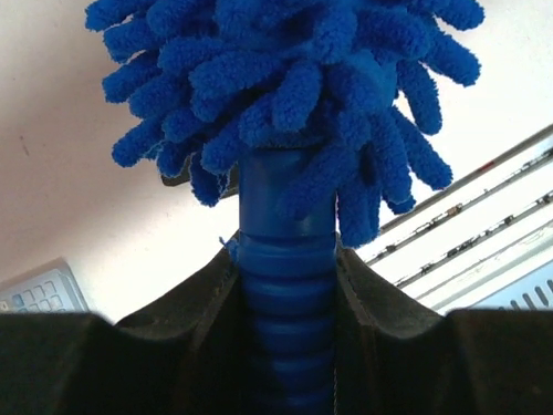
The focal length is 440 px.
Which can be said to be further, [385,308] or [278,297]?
[278,297]

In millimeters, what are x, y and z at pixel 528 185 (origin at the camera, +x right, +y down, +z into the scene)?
(201, -18, 338)

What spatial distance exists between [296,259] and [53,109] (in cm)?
33.9

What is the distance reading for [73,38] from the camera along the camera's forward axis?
35.7 centimetres

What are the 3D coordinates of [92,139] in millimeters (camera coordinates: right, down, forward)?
(-155, -57, 368)

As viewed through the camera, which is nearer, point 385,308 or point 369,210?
point 385,308

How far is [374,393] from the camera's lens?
0.06m

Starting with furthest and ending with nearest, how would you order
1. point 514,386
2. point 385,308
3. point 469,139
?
point 469,139
point 385,308
point 514,386

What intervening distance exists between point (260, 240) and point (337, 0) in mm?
57

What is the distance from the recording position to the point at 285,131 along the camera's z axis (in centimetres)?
8.8

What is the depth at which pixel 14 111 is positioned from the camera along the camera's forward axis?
0.37 m

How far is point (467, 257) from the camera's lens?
35.1 centimetres

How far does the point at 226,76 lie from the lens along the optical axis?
0.293 ft

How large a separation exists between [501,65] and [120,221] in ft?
1.10

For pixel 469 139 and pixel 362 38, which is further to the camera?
pixel 469 139

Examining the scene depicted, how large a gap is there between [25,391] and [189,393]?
0.03 m

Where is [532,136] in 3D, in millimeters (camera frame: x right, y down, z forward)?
(202, -56, 332)

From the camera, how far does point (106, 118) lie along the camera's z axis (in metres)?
0.36

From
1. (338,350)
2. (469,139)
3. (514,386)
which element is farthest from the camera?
(469,139)

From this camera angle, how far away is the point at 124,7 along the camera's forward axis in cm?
9.7

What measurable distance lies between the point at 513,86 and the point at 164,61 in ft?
1.05

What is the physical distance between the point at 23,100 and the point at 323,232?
0.36 m

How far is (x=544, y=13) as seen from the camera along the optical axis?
31.6 cm
